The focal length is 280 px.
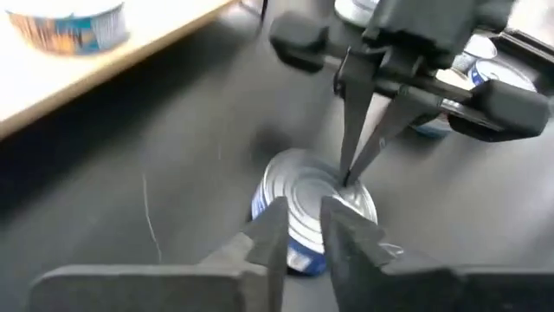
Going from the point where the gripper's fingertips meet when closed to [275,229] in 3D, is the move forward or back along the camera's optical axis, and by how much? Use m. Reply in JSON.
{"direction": "back", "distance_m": 0.034}

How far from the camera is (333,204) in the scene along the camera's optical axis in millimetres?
97

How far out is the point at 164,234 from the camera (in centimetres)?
19.7

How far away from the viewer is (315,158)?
0.770ft

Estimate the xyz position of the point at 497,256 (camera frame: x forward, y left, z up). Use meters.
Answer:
(0.255, -0.200, -0.090)

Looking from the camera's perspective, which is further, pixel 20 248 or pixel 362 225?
pixel 20 248

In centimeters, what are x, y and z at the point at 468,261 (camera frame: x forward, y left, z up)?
(24.5, -16.7, -9.1)

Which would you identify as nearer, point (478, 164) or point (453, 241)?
point (453, 241)

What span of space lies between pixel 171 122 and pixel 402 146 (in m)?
0.238

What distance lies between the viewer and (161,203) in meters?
0.208

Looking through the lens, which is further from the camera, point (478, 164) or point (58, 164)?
point (478, 164)

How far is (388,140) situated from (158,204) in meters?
0.178

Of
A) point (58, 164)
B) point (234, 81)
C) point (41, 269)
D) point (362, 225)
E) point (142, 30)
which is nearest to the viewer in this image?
point (362, 225)

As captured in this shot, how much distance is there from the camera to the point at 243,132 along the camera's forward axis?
0.264 metres

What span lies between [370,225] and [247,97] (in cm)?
23.3

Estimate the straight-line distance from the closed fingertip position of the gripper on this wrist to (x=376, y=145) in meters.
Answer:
0.126

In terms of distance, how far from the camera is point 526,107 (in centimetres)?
17.9

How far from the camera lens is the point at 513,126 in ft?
0.590

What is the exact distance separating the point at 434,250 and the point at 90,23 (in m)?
0.321

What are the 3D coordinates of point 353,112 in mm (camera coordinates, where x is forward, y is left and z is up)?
(210, -56, 35)

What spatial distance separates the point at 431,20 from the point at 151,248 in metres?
0.223

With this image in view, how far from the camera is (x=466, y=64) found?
1.274 ft

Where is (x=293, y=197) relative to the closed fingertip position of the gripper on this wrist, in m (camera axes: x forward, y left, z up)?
(0.098, 0.000, -0.009)

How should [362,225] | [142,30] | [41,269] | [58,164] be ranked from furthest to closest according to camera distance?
1. [142,30]
2. [58,164]
3. [41,269]
4. [362,225]

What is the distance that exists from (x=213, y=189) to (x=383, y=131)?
13.9 centimetres

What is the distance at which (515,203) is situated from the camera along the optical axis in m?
0.300

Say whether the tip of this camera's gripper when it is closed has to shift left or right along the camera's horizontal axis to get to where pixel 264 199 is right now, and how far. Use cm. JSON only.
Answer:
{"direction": "left", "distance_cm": 2.1}
